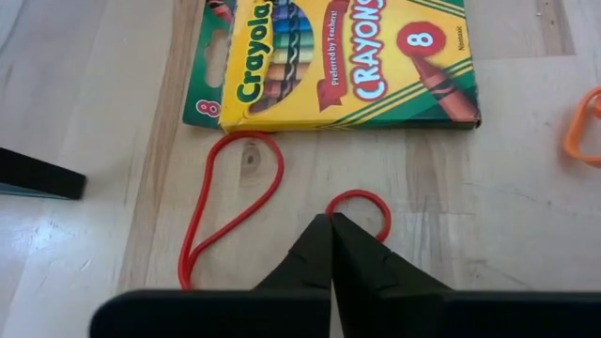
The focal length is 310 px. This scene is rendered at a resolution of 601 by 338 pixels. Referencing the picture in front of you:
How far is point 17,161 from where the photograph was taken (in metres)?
0.103

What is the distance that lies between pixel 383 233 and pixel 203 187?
72mm

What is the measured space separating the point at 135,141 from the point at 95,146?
20mm

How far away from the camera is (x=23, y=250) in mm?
126

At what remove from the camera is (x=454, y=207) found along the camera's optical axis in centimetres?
10.9

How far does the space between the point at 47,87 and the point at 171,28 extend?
0.069 m

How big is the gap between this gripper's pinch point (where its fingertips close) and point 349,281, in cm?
3.3

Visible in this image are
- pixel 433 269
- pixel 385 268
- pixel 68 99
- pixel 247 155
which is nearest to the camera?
pixel 385 268

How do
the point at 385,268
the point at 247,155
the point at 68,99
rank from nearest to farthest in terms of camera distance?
the point at 385,268 → the point at 247,155 → the point at 68,99

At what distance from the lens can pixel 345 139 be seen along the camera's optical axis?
0.122m

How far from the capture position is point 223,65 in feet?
0.433

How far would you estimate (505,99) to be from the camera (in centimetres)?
11.8

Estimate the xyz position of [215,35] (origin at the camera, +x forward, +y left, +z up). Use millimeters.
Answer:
(137, 40, 62)

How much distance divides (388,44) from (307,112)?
4.2 cm

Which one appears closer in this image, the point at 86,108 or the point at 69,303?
the point at 69,303

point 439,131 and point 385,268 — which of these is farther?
point 439,131

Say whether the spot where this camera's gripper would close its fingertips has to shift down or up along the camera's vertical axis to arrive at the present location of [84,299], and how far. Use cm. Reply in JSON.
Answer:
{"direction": "down", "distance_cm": 3.0}

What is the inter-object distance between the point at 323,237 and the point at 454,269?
52mm

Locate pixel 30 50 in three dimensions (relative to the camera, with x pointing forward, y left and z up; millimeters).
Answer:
(159, 144, 64)

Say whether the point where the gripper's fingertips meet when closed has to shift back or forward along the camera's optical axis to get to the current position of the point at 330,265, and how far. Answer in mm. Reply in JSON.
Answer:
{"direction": "back", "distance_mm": 41}

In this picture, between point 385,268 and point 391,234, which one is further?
point 391,234

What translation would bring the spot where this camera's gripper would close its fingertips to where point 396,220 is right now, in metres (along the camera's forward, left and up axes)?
(0.001, -0.024, 0.002)

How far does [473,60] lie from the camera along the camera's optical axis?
124mm

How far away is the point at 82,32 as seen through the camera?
0.519 ft

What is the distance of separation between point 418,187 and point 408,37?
0.194ft

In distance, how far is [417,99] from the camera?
0.366ft

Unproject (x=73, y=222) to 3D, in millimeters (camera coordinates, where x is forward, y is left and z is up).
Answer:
(127, 97, -22)
